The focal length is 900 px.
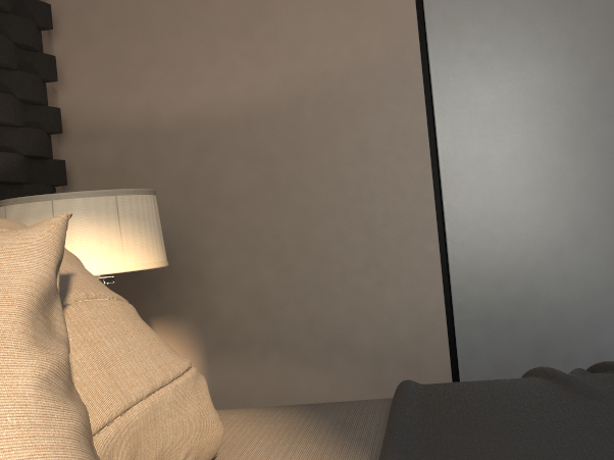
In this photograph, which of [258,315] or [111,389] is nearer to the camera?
[111,389]

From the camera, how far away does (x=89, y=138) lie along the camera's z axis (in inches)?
145

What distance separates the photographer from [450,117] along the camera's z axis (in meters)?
3.49

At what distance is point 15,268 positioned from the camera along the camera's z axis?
0.85 metres

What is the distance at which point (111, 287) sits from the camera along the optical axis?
3.68 m

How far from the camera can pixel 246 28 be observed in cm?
356

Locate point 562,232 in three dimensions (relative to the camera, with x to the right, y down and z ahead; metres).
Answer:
(0.99, 0.01, 3.42)

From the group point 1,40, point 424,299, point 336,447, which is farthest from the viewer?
point 424,299

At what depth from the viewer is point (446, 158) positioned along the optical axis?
138 inches

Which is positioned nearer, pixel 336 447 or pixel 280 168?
pixel 336 447

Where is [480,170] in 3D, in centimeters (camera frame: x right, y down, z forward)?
(68, -23, 347)

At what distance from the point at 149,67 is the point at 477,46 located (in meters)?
1.31

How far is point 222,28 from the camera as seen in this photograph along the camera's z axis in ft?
11.7

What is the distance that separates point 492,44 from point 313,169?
2.81ft

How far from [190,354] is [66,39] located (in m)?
1.35

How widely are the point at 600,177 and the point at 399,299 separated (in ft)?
3.00

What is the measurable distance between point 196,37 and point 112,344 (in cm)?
266

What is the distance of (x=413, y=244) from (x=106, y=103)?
4.42 feet

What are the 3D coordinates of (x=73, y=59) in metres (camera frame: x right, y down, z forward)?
(-0.92, -0.68, 3.69)

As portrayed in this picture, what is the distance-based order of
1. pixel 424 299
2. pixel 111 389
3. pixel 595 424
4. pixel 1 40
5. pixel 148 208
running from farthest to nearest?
1. pixel 424 299
2. pixel 1 40
3. pixel 148 208
4. pixel 595 424
5. pixel 111 389

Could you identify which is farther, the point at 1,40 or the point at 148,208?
the point at 1,40

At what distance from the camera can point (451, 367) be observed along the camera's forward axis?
11.5ft

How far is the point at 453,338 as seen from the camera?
11.4 feet
